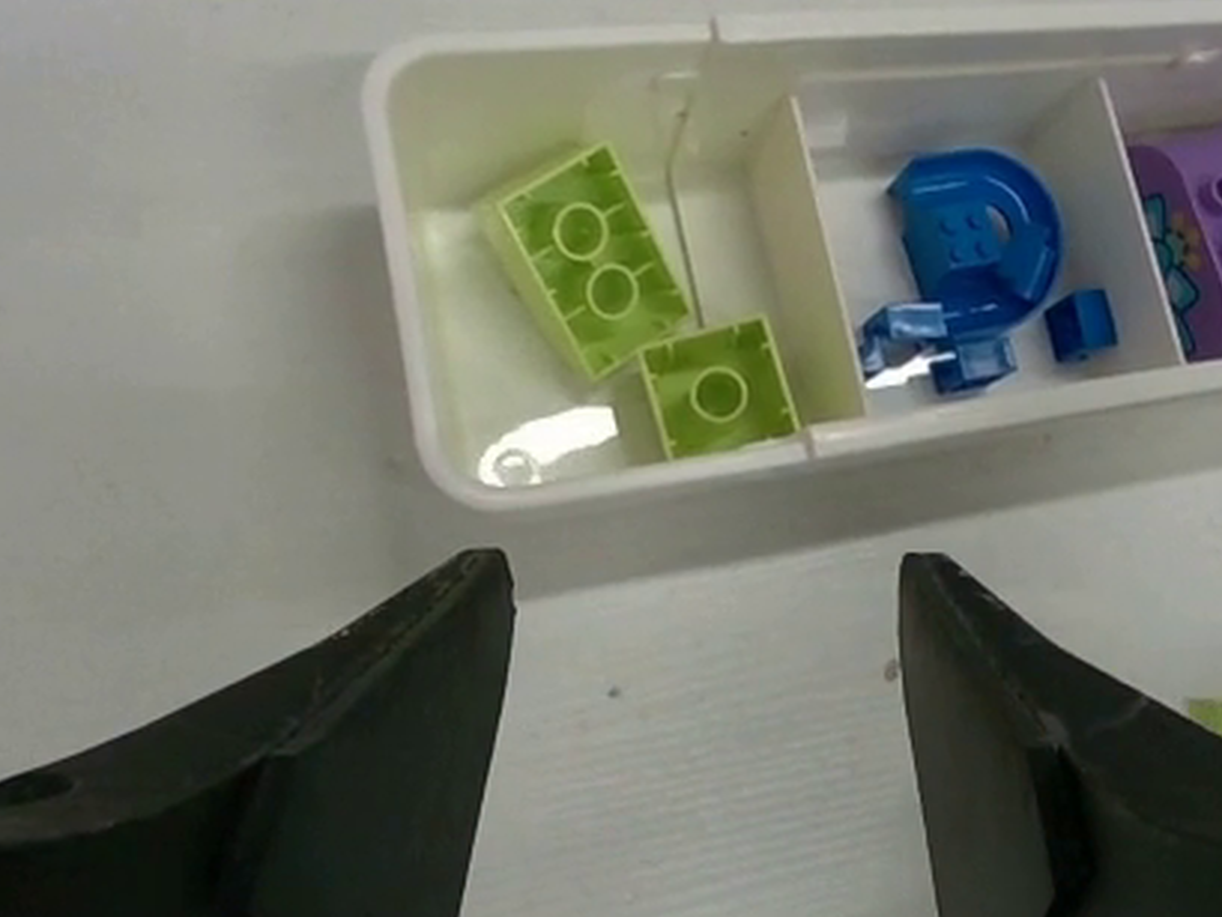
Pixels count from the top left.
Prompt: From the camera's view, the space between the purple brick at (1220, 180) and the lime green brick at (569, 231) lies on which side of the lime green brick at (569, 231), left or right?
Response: right

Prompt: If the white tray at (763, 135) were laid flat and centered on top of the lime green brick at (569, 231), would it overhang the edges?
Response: yes

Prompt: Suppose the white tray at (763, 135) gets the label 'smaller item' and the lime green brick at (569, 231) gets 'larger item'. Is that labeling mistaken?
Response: yes

